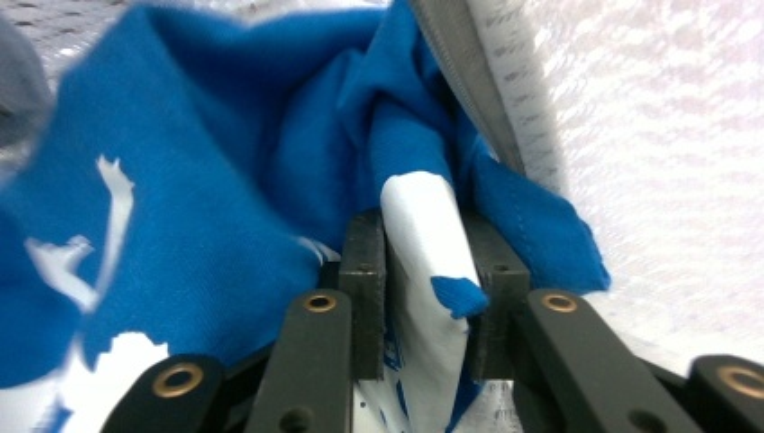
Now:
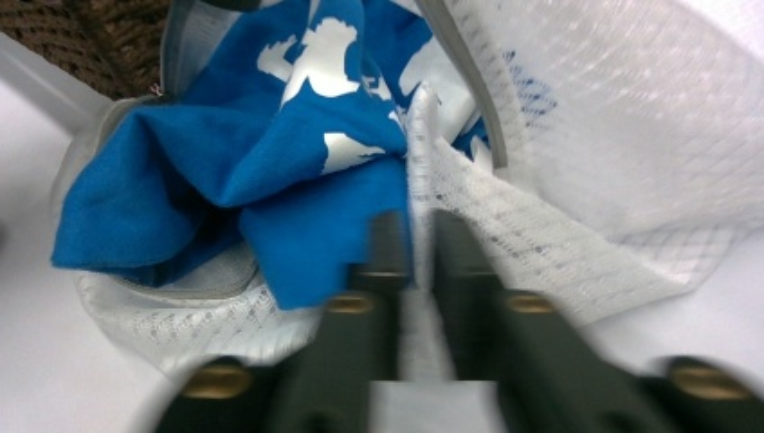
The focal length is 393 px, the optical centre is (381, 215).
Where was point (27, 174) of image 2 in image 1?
out of view
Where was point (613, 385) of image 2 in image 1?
on the gripper
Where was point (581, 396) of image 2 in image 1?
on the gripper
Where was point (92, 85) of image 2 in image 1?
out of view
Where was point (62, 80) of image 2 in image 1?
out of view
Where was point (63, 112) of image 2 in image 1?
out of view
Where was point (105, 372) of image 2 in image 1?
out of view
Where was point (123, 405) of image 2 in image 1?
out of view
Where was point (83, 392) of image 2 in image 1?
out of view
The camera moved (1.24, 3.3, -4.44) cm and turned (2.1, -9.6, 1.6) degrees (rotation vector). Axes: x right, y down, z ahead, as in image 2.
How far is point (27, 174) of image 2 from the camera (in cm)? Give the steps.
In image 1: out of view, so can't triangulate
Depth ≈ 20.1 cm
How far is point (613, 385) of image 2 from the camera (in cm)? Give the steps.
In image 1: it moves with the camera, so can't triangulate
Depth ≈ 4.8 cm
